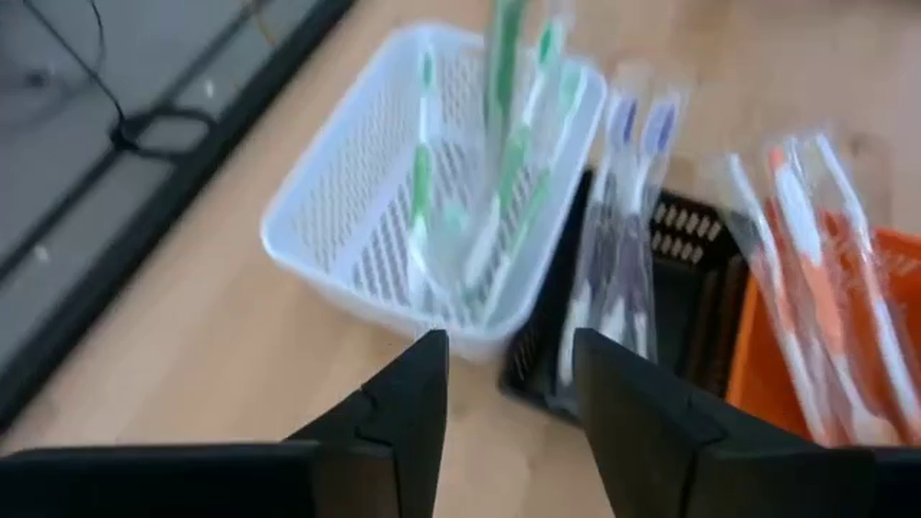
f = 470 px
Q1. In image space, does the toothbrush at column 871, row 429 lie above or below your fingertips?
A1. Below.

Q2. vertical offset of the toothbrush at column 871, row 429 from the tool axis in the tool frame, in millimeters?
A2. 109 mm down.

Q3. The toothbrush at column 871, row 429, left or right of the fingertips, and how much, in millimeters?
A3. 203 mm right.

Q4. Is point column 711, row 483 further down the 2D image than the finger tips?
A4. Yes.

